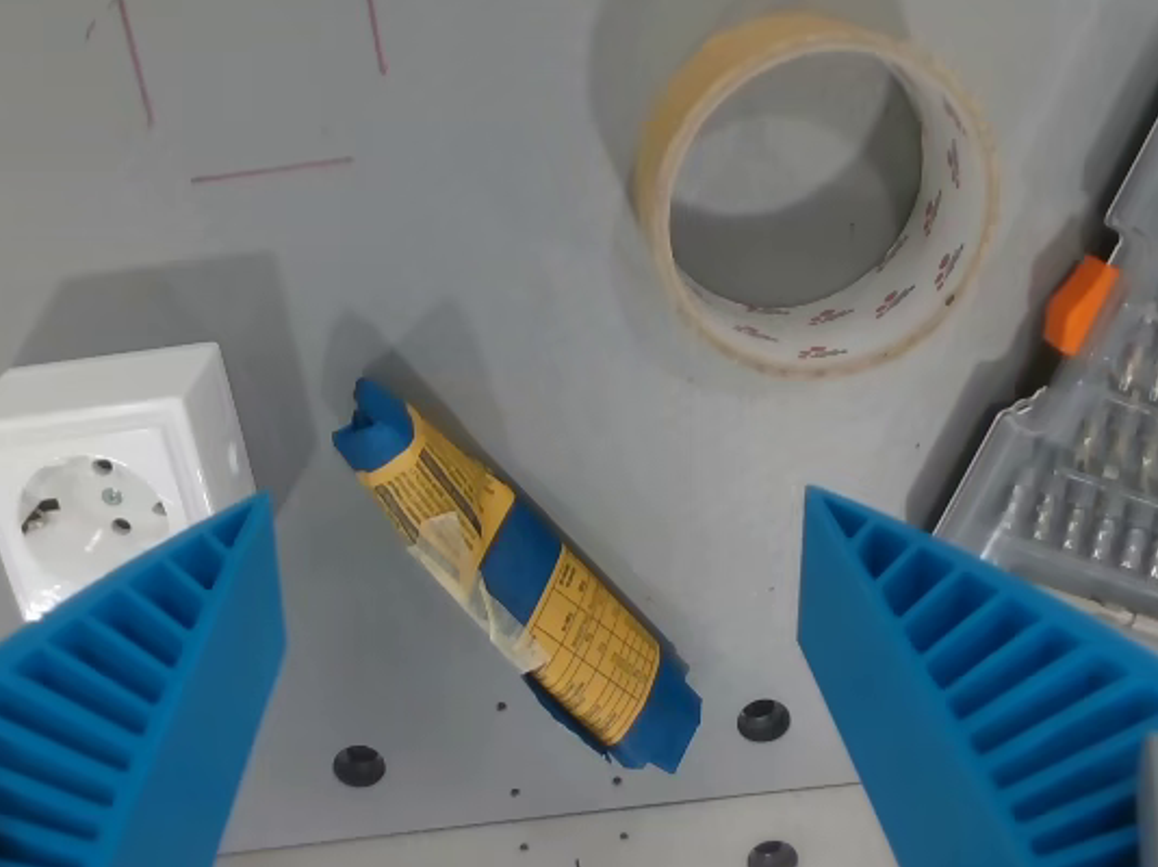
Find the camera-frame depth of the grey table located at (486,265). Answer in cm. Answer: 37.7 cm
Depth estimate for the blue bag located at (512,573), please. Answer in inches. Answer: 15.5 in
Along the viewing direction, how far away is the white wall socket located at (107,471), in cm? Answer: 36.8 cm
